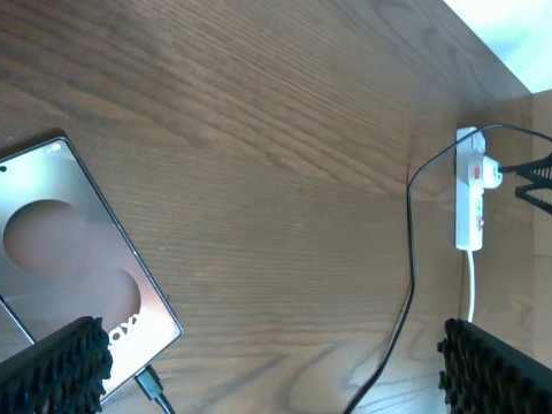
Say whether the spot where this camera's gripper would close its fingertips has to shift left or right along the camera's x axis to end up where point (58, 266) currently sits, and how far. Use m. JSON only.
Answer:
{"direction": "left", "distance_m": 0.136}

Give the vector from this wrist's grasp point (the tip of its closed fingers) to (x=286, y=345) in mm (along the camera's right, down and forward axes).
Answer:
(9, 102, 271)

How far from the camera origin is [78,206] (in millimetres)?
240

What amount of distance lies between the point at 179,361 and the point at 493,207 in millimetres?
692

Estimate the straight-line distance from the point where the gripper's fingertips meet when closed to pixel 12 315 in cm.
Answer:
19.9

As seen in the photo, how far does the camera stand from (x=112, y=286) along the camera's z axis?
0.253 m

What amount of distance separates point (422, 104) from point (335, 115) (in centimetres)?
21.5

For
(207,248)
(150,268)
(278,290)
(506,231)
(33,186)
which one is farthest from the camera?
(506,231)

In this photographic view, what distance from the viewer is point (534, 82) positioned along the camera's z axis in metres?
0.885

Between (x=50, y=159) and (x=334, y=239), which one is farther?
(x=334, y=239)

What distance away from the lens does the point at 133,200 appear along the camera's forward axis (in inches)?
10.79

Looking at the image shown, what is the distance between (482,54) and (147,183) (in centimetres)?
74.0

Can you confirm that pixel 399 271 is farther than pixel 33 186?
Yes

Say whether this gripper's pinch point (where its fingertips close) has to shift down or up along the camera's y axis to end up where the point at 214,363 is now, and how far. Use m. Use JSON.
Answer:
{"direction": "down", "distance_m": 0.098}

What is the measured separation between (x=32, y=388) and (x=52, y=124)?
0.713 feet

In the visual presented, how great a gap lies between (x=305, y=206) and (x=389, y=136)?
0.188 m

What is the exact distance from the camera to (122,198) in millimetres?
269

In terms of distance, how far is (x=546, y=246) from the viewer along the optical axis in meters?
0.874

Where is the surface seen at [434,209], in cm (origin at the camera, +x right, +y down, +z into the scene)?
(24.6, 0.5, 57.3)

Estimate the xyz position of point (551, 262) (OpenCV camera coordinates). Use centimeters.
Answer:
(65.7, 13.3, 86.6)

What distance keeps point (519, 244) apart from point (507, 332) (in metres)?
0.201

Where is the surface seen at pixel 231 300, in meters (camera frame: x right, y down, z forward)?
(-0.038, 0.082, 0.326)

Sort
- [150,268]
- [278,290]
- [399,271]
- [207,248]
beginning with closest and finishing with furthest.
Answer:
1. [150,268]
2. [207,248]
3. [278,290]
4. [399,271]

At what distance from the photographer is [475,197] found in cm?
60.8

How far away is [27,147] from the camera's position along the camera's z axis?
0.232 m

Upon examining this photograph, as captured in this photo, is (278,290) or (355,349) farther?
(355,349)

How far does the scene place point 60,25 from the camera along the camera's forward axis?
247 mm
